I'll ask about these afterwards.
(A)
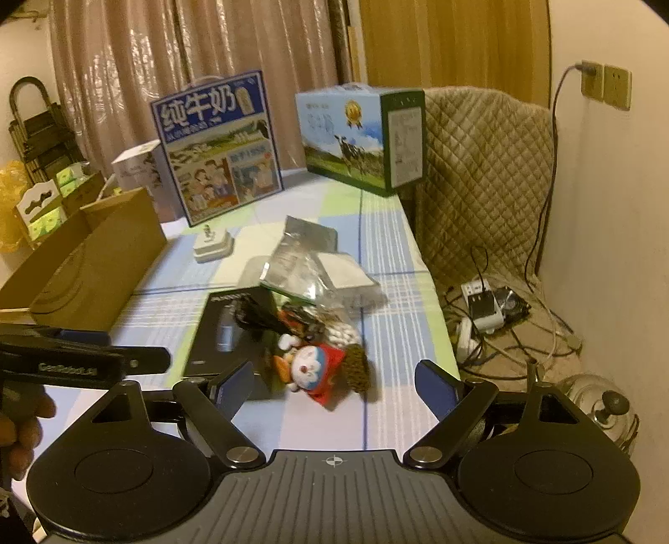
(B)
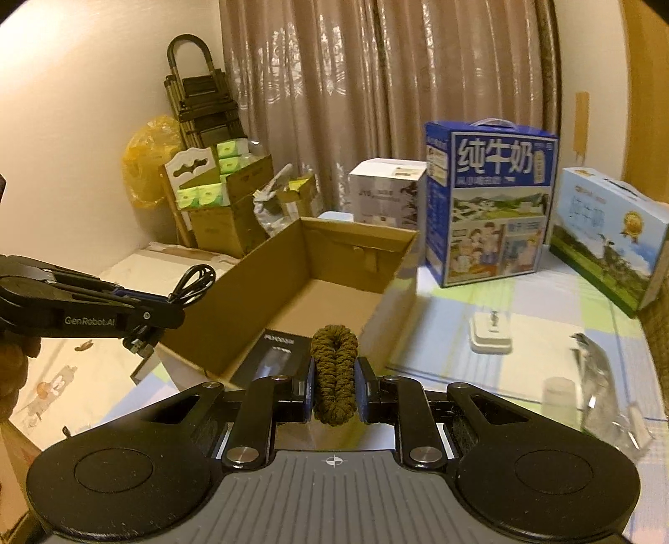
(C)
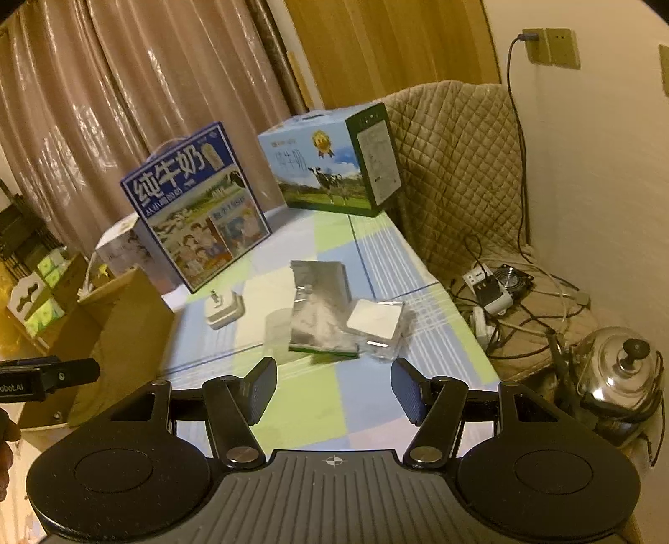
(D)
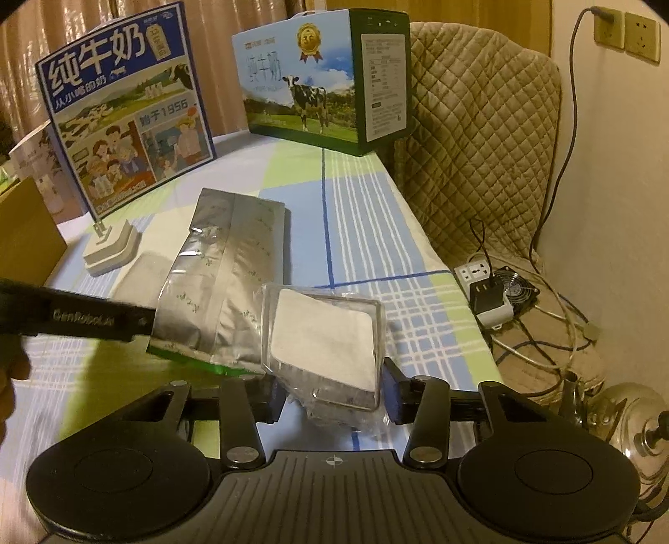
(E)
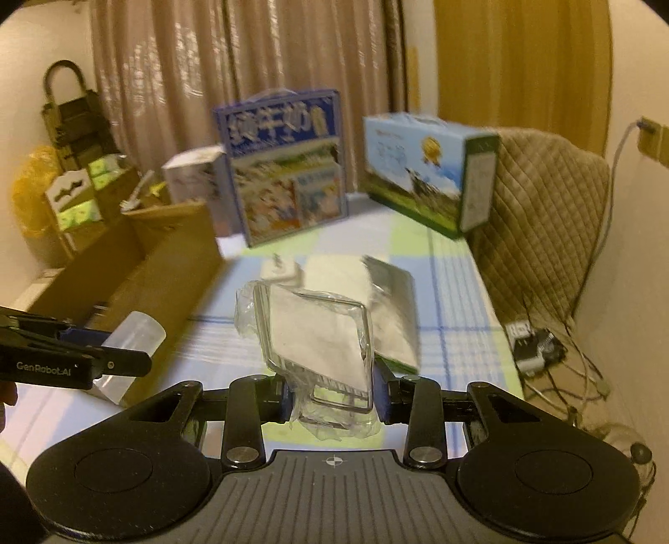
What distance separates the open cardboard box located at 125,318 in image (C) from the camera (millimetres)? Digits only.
420
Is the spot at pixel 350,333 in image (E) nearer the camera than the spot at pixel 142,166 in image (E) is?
Yes
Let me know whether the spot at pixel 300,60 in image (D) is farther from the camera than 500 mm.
No
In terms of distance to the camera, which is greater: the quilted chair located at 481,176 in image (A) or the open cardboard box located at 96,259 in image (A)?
quilted chair
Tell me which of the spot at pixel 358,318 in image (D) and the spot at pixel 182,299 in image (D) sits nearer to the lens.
spot at pixel 358,318 in image (D)
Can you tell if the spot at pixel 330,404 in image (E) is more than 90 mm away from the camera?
Yes
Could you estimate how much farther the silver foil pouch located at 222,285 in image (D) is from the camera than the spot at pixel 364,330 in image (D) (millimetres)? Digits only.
43
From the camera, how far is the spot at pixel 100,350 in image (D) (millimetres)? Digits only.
207
